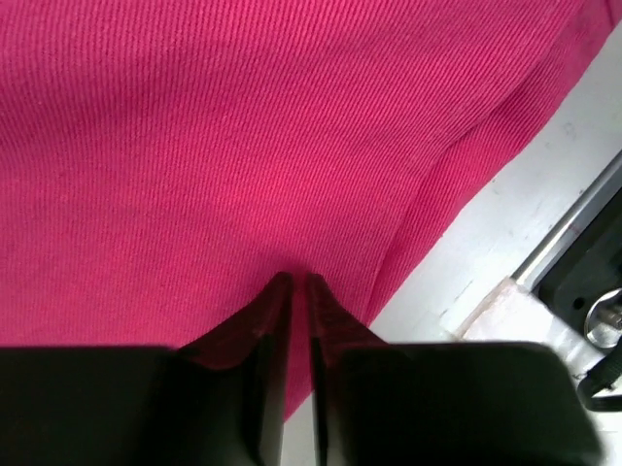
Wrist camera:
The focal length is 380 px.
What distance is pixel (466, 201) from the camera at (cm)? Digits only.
14.4
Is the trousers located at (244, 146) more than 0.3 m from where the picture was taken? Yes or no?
No.
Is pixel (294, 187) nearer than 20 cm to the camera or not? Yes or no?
Yes.
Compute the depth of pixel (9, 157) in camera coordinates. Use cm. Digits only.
11.9
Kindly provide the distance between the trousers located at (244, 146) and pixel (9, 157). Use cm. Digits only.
7.4
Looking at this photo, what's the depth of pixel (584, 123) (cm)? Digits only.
15.7
